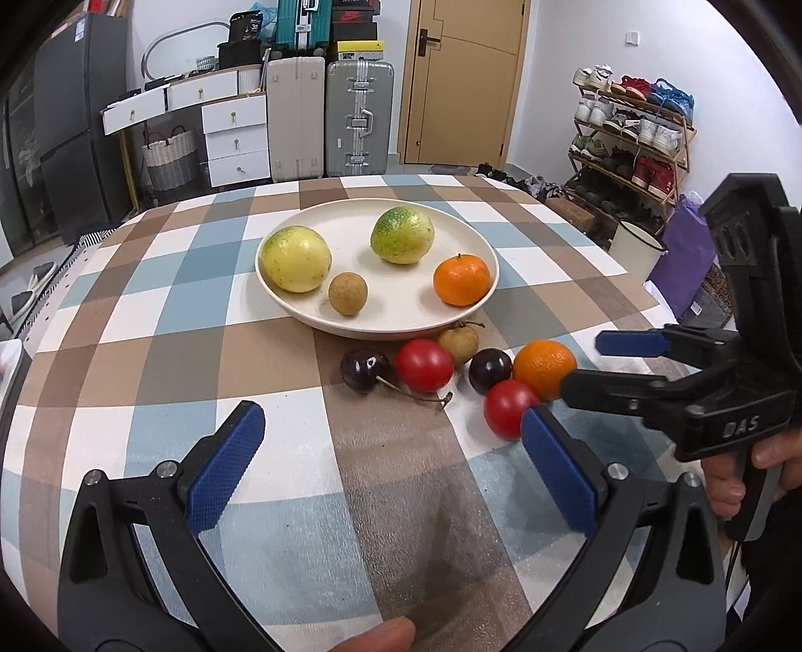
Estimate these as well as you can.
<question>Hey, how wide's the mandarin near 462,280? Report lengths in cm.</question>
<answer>4.3 cm</answer>
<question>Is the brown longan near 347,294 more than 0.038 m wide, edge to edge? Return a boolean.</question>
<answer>false</answer>
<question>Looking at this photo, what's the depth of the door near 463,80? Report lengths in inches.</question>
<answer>67.3 in</answer>
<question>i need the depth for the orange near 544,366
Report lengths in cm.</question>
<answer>15.3 cm</answer>
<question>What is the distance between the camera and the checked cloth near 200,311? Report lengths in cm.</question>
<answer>20.9 cm</answer>
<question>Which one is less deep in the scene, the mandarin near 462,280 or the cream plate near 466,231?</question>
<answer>the mandarin</answer>
